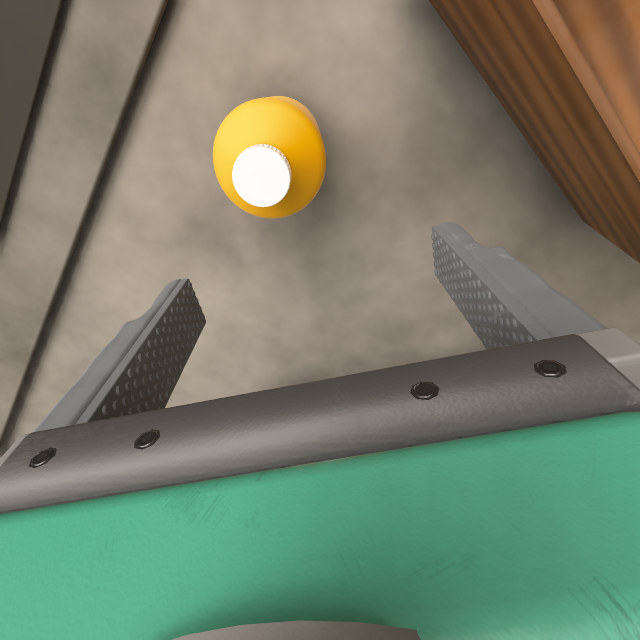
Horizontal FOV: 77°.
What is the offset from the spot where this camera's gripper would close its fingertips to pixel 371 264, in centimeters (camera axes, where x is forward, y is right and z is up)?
(34.4, 7.1, 5.3)

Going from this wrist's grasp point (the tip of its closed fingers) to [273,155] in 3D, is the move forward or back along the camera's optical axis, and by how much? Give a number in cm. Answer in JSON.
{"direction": "forward", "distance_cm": 7.0}

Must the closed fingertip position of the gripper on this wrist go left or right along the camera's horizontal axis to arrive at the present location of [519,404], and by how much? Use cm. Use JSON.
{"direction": "right", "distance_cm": 3.4}

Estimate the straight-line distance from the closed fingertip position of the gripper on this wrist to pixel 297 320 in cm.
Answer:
38.4

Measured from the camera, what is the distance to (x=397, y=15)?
1.307ft

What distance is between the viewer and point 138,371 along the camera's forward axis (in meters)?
0.128

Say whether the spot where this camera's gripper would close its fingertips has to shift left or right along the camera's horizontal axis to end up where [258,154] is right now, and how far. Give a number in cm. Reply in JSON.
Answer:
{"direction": "left", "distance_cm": 3.6}

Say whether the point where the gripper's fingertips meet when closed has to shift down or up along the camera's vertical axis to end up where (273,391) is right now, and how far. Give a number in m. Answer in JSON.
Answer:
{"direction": "down", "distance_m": 0.034}

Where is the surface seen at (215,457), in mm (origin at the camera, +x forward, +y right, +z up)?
(65, -17, -22)

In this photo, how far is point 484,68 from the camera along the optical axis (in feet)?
1.286

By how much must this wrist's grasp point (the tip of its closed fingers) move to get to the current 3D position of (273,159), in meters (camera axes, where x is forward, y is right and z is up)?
(0.071, -0.026, 0.082)

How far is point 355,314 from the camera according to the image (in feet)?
1.854

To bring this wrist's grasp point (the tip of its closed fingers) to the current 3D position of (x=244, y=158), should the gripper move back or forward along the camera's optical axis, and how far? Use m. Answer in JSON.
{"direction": "forward", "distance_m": 0.070}

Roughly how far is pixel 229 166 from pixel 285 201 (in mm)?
48

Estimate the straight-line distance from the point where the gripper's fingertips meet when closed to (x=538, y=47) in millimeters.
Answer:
222

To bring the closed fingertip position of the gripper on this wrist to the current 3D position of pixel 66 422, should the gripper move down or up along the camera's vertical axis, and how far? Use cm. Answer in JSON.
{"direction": "down", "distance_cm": 4.6}

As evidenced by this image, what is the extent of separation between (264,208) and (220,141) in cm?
5.7

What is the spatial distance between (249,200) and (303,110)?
11.1cm

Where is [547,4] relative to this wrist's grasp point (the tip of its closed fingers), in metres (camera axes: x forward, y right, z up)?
(0.035, 0.128, 0.153)

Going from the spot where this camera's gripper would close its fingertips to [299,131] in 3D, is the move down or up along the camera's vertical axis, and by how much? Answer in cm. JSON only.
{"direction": "up", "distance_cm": 11.8}
